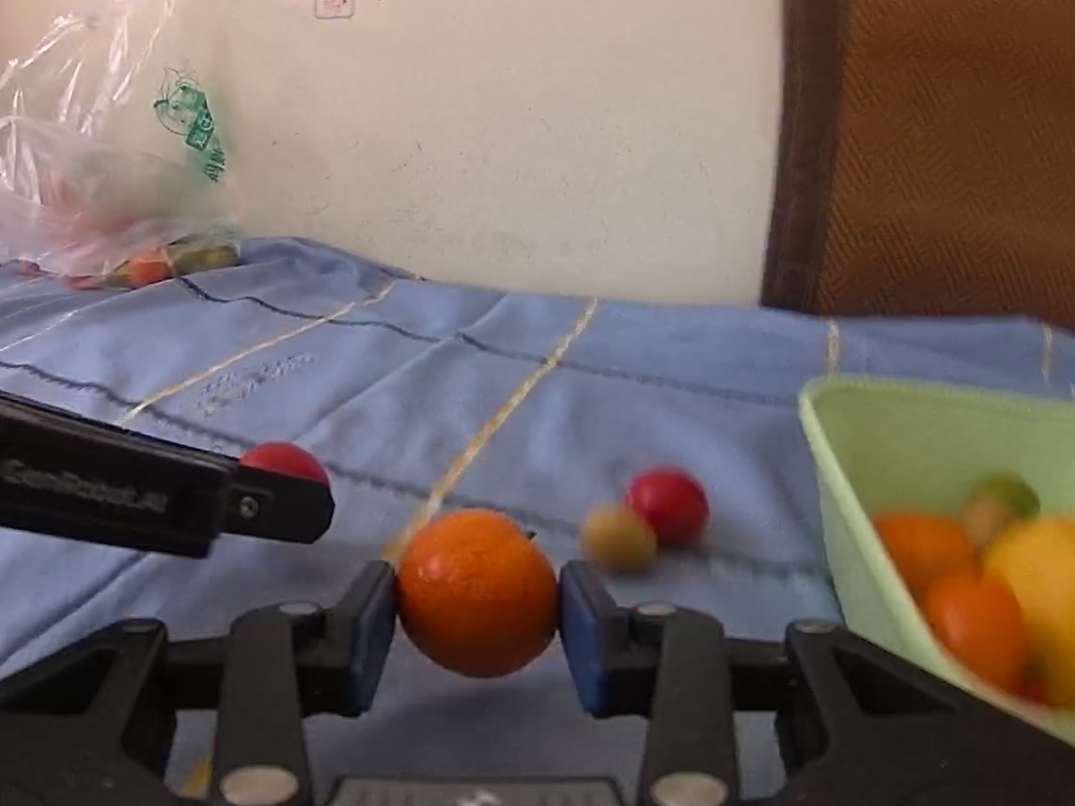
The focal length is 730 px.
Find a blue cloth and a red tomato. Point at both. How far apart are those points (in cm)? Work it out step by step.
Blue cloth: pixel (351, 358), depth ≈ 39.4 cm
Red tomato: pixel (666, 495), depth ≈ 23.3 cm
Difference across the image ≈ 14.0 cm
Depth difference = 39.4 - 23.3 = 16.1 cm
Total distance = √(difference across the image² + depth difference²) = √(14.0² + 16.1²) = 21.3 cm
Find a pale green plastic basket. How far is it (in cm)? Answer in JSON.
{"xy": [893, 446], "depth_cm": 23.9}
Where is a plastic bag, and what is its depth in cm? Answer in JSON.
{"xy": [91, 155], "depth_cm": 47.6}
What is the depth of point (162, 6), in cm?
49.2
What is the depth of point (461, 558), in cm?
12.7
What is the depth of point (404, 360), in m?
0.39
